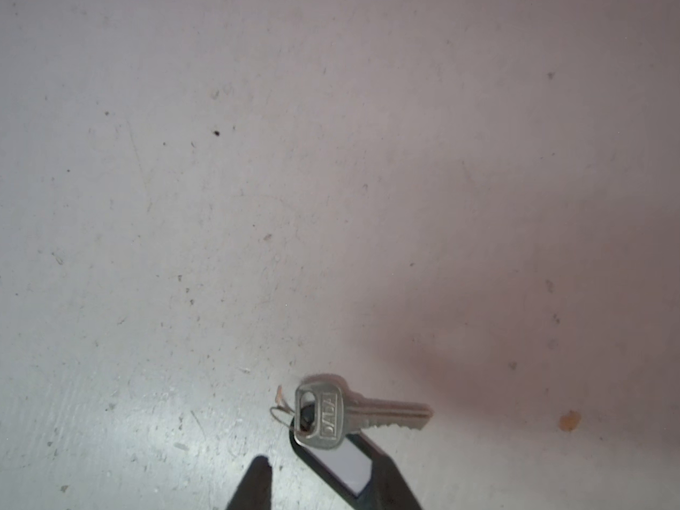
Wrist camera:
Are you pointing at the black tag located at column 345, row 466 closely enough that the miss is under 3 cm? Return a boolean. False
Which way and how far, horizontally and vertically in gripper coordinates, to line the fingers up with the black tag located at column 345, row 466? Right: 1.3 cm; down: 4.3 cm.
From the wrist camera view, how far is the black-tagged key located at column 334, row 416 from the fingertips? 5.1 cm.
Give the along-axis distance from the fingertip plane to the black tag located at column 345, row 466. 3.5 cm.
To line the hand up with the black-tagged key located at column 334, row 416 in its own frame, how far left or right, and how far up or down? Right: 0.9 cm; down: 2.7 cm.
